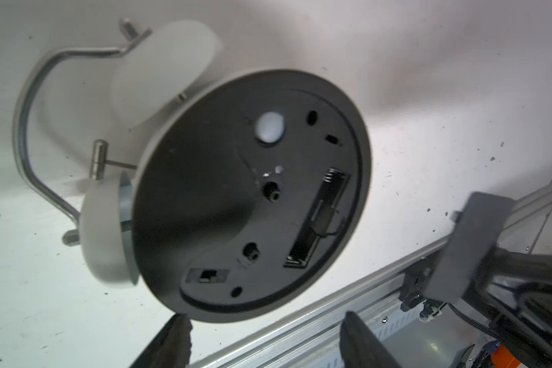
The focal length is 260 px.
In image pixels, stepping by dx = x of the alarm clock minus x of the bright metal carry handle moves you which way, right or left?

Right.

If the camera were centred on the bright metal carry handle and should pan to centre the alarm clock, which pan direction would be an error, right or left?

Left.

